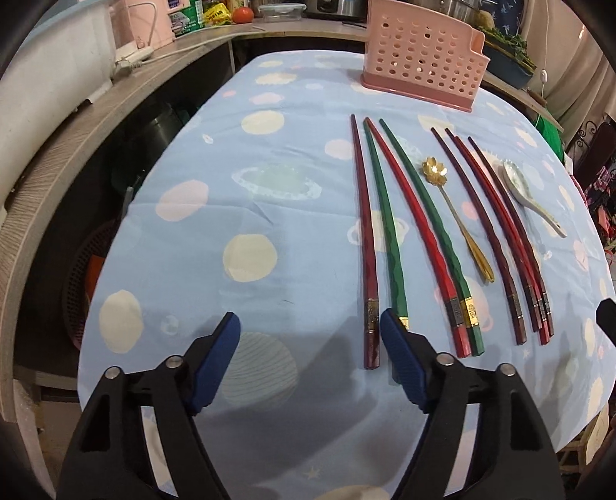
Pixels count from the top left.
### How much more depth does the spot at (248, 150) have than the dark red chopstick @ (368, 269) (centimetres)?
5.5

### Of the table @ (270, 250) and the spot at (205, 168), which sits deeper in the scene?
spot at (205, 168)

### Estimate depth: the gold flower spoon @ (456, 215). I need it in centimetres.
16.6

### Is it the spot at (150, 128) or the spot at (374, 69) that's closer to the camera?
spot at (374, 69)

### Estimate the camera's range to the spot at (181, 253). I need it in centimetres.
14.8

### Relative to the camera, is the spot at (499, 264) farther off than the spot at (220, 374)? Reply YES or NO.
YES

### distance from the spot at (374, 69) to the table @ (270, 250) (centimetres)?
29.3

